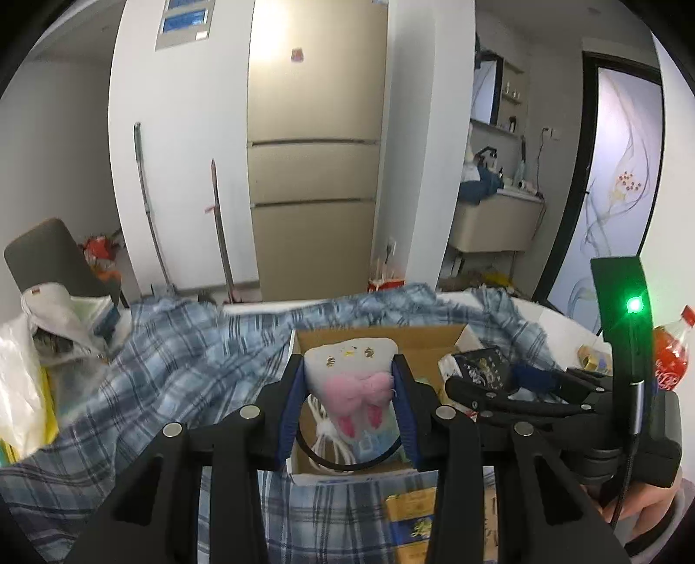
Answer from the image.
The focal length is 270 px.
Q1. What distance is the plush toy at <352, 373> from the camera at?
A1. The camera is 109 mm from the plush toy at <352, 373>.

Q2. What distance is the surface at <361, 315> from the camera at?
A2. The camera is 404 mm from the surface at <361, 315>.

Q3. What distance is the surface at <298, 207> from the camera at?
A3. The camera is 1016 mm from the surface at <298, 207>.

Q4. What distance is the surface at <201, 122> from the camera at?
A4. The camera is 1058 mm from the surface at <201, 122>.

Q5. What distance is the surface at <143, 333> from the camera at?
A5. The camera is 286 mm from the surface at <143, 333>.

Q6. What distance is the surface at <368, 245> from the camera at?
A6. The camera is 1203 mm from the surface at <368, 245>.

